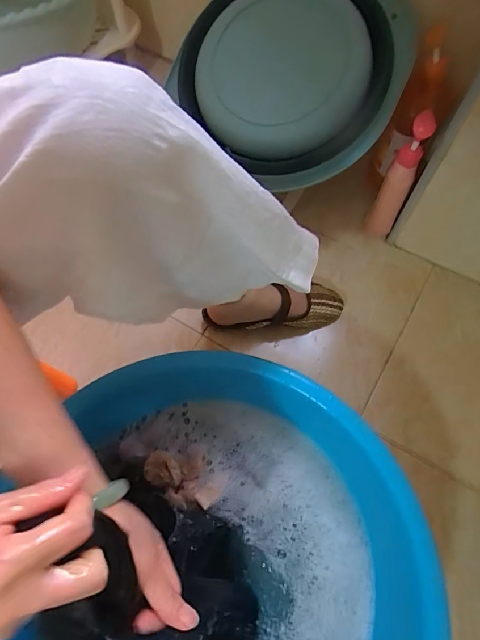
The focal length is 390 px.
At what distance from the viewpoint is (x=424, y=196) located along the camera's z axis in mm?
646

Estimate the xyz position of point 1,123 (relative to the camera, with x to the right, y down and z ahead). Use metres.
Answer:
(-0.143, -0.118, 0.232)

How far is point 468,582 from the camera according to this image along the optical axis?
0.536m

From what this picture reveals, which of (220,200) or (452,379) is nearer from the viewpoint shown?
(220,200)

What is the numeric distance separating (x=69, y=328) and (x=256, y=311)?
13.00 inches

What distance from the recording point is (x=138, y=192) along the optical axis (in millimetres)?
264

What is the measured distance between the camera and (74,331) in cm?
67.7

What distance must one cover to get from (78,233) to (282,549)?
0.447 m

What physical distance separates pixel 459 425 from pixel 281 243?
0.479 m

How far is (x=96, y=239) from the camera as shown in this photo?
283mm

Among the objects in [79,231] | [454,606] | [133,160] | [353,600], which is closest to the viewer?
[133,160]

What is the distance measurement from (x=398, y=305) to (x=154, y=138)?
0.569m

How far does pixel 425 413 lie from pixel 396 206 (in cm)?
36.2

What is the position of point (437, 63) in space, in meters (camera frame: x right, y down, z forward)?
(0.305, -0.395, 0.598)

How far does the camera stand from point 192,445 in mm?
545

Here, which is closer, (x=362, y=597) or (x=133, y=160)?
(x=133, y=160)

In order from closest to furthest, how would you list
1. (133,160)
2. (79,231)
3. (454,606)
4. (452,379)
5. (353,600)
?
1. (133,160)
2. (79,231)
3. (353,600)
4. (454,606)
5. (452,379)

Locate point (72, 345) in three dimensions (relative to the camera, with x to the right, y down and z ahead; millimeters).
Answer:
(-294, 44, 682)

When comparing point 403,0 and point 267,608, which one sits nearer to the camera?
point 267,608

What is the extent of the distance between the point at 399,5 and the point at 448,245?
1.372ft

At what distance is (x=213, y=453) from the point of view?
542 mm

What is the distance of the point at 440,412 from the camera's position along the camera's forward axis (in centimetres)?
63.6

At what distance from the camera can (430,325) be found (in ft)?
2.241
